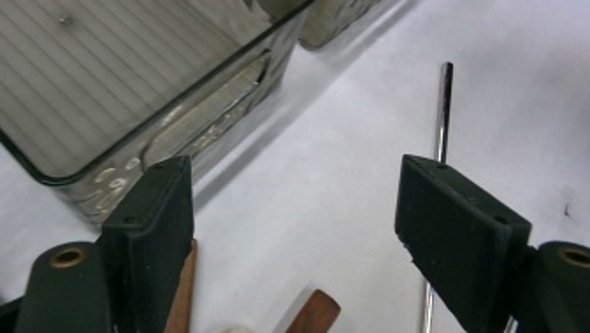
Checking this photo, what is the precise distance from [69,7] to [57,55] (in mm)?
40

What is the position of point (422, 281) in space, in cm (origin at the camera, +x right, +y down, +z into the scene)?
(7.1, 6.5, 22.3)

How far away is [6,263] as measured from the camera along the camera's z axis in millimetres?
173

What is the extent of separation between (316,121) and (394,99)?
63 millimetres

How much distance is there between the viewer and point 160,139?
15.6cm

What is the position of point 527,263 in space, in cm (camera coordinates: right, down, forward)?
(4.1, 1.7, 7.1)

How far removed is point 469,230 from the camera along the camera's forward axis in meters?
0.076

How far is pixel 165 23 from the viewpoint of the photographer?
0.251m

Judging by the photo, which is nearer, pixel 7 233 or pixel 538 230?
pixel 7 233

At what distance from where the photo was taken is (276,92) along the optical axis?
25.2cm

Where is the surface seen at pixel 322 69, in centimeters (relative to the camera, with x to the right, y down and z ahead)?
(1.9, -6.9, 26.9)

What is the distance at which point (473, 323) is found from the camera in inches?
3.06

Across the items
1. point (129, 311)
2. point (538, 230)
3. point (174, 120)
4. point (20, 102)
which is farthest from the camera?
point (538, 230)

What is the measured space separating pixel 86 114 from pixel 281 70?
0.387 feet

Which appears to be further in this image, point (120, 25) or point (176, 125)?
point (120, 25)

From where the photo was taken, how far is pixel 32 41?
221 millimetres

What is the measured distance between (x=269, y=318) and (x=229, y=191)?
70mm

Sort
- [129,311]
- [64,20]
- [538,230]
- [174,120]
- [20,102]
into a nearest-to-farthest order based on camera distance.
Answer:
[129,311] < [174,120] < [20,102] < [64,20] < [538,230]

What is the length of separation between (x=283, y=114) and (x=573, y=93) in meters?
0.241

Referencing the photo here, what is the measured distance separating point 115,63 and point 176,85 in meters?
0.041

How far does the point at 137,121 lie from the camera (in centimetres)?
21.8

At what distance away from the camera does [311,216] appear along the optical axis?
0.222 metres
